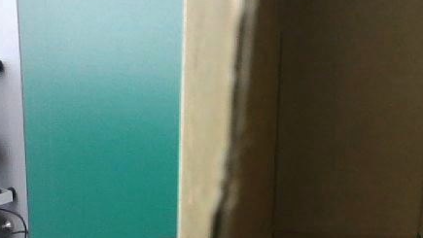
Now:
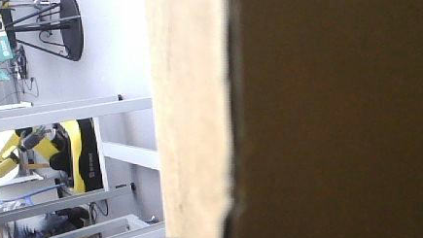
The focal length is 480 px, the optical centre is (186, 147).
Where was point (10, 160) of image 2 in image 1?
out of view
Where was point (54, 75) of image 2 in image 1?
out of view
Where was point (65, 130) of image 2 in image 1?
out of view
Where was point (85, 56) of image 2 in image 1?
out of view
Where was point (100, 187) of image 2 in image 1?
out of view
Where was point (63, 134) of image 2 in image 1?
out of view
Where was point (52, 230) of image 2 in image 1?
out of view
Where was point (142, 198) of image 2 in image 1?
out of view
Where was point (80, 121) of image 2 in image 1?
out of view
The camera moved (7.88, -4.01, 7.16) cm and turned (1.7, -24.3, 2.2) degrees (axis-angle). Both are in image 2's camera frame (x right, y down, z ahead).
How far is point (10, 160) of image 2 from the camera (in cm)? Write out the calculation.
Match in image 1: out of view, so can't triangulate
Depth by eye ≈ 334.3 cm
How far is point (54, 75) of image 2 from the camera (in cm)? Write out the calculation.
Match in image 1: out of view, so can't triangulate
Depth by eye ≈ 428.1 cm
